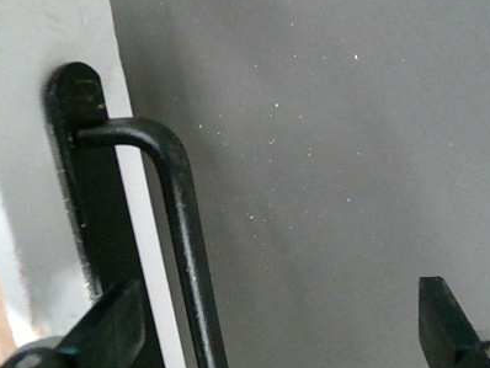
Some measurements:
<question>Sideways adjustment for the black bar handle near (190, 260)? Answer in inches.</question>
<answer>left by 1.2 in</answer>
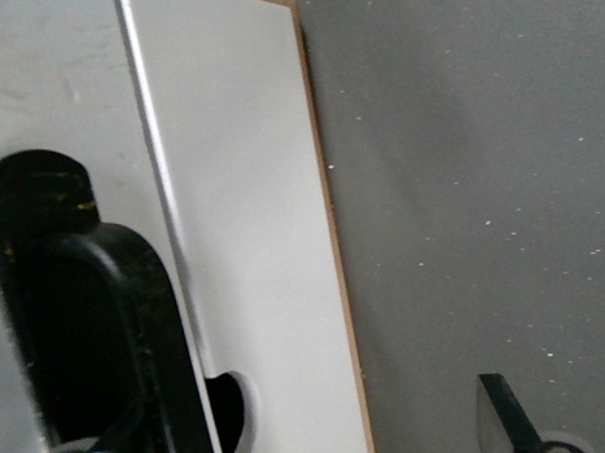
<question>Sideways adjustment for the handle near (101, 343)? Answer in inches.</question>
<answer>left by 2.4 in</answer>
